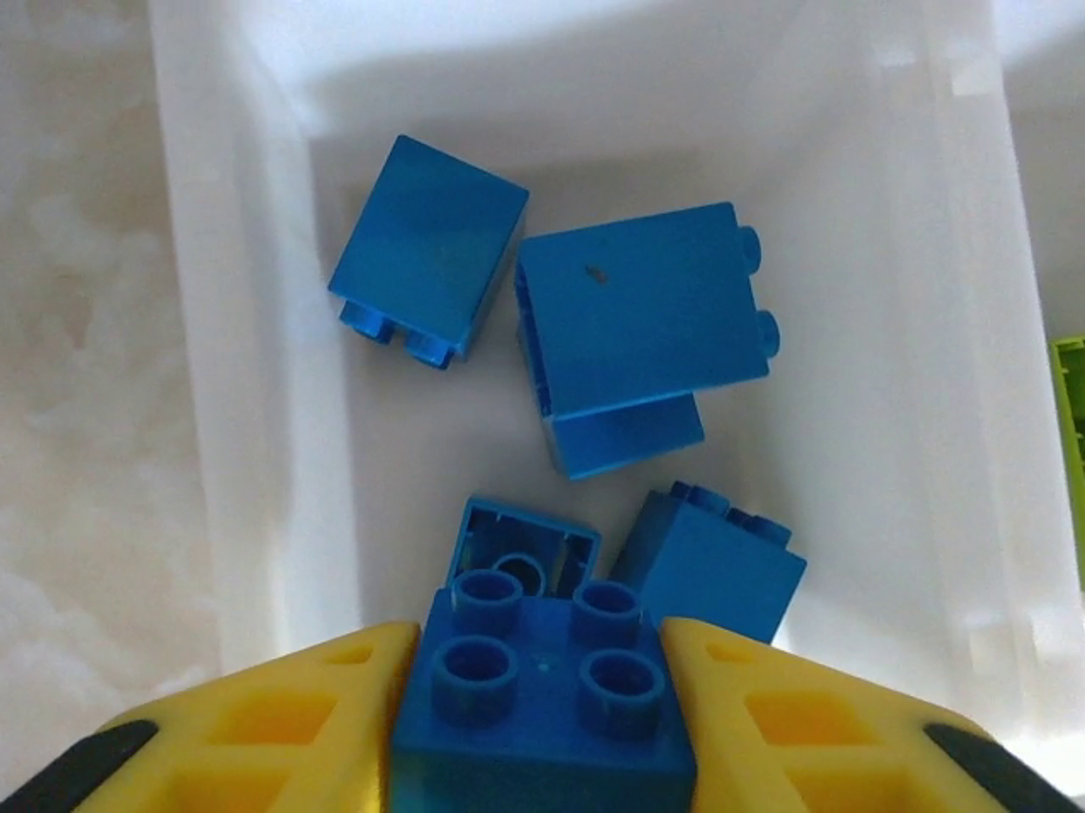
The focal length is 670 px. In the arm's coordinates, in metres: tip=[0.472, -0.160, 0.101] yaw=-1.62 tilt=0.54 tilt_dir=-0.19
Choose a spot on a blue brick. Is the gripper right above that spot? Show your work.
Blue brick: at (543, 720)
Where the gripper would land: (537, 655)
Gap right in the picture ≈ -0.001 m
Gap up in the picture ≈ 0.000 m
Picture right, in the arm's axes = (cos(yaw), sin(yaw)) = (cos(-1.62), sin(-1.62)) = (-0.049, -0.999)
Picture up, in the arm's axes = (-sin(yaw), cos(yaw)) = (0.999, -0.049)
Move = gap right × picture right + gap up × picture up = -0.001 × (-0.049, -0.999) + 0.000 × (0.999, -0.049) = (0.000, 0.001) m
Goal = tip + move = (0.472, -0.160) + (0.000, 0.001) = (0.472, -0.159) m
Length of the move = √(0.000² + 0.001²) = 0.001 m
Lined up (within 0.02 m)? 0.001 < 0.02, so yes
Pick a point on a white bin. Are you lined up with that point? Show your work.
White bin: at (239, 425)
Where the gripper would land: (537, 655)
Gap right in the picture ≈ -0.044 m
Gap up in the picture ≈ 0.033 m
Picture right, in the arm's axes = (cos(yaw), sin(yaw)) = (cos(-1.62), sin(-1.62)) = (-0.049, -0.999)
Picture up, in the arm's axes = (-sin(yaw), cos(yaw)) = (0.999, -0.049)
Move = gap right × picture right + gap up × picture up = -0.044 × (-0.049, -0.999) + 0.033 × (0.999, -0.049) = (0.035, 0.042) m
Goal = tip + move = (0.472, -0.160) + (0.035, 0.042) = (0.507, -0.118) m
Length of the move = √(0.035² + 0.042²) = 0.055 m
Lined up (within 0.02 m)? 0.055 ≥ 0.02, so no
